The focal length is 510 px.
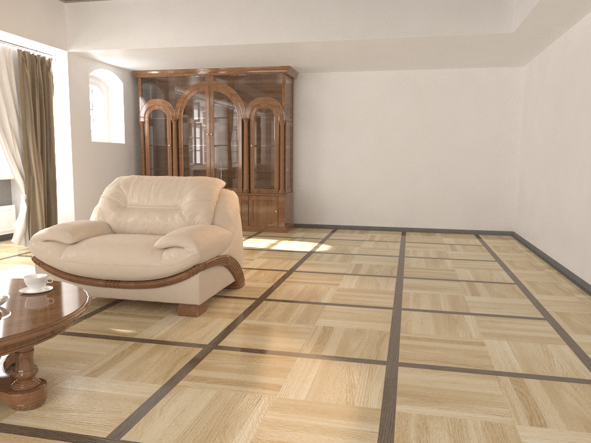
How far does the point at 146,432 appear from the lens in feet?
6.43

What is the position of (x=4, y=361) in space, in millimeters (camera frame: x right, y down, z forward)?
(-1377, 666, 2425)

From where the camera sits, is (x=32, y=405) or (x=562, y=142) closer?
(x=32, y=405)

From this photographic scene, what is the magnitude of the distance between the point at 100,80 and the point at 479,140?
538 centimetres

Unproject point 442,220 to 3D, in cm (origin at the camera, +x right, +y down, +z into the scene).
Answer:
(212, -2, 735)

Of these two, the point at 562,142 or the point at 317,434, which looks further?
the point at 562,142

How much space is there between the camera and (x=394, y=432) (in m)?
1.98

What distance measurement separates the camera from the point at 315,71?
290 inches

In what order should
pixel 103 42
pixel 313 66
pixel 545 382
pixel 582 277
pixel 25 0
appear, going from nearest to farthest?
pixel 545 382
pixel 582 277
pixel 25 0
pixel 103 42
pixel 313 66

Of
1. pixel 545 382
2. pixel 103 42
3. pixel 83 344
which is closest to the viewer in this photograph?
pixel 545 382

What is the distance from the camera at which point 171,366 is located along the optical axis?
8.48 feet

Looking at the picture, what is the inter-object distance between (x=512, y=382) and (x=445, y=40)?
4.03 m

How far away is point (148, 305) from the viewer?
3.65 m

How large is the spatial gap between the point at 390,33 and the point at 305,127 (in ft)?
8.27

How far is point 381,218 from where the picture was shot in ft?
24.7

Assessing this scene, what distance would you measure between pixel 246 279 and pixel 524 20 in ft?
11.2

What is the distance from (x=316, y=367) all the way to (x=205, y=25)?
4.44 metres

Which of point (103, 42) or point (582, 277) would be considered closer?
point (582, 277)

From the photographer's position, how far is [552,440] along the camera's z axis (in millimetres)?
1929

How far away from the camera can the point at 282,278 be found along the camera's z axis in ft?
14.7

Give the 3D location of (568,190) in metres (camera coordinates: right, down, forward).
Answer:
(2.54, -0.29, 4.77)

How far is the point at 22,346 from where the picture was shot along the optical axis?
1975mm

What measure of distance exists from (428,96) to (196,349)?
5.58m
